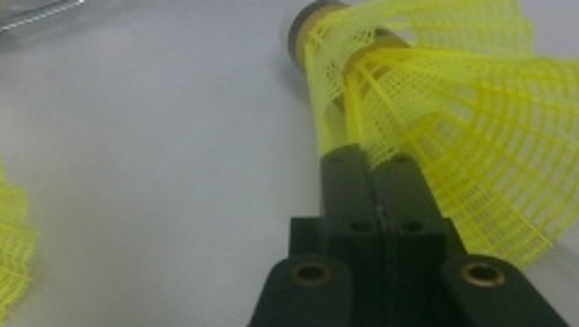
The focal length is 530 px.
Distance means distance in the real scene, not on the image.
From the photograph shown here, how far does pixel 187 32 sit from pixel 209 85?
3.4 centimetres

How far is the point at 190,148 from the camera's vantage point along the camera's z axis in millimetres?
171

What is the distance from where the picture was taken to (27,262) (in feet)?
0.49

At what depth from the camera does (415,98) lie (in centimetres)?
12.7

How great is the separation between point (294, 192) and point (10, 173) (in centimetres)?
9.2

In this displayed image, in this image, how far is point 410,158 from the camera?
10.6cm

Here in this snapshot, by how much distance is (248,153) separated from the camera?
6.58 inches

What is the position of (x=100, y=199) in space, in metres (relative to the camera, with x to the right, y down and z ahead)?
(-0.057, 0.011, 0.162)

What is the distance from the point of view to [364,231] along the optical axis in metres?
0.08

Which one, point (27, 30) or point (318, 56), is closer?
point (318, 56)

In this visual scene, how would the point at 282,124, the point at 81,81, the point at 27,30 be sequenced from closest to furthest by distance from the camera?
1. the point at 282,124
2. the point at 81,81
3. the point at 27,30

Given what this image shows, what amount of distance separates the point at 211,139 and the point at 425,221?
0.347ft

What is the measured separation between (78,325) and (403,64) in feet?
0.34

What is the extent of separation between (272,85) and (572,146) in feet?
0.33

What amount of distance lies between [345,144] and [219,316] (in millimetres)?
55

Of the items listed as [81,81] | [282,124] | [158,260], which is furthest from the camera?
[81,81]

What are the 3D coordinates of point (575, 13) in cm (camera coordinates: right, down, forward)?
(10.9, -5.7, 19.3)

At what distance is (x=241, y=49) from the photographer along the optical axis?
20.0 centimetres

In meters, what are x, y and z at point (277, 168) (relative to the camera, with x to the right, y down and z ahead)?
(-0.003, 0.001, 0.162)

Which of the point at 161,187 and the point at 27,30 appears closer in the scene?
the point at 161,187

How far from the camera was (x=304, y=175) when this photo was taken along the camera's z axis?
0.524 ft

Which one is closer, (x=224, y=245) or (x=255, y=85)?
(x=224, y=245)

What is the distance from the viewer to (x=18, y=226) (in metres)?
0.14
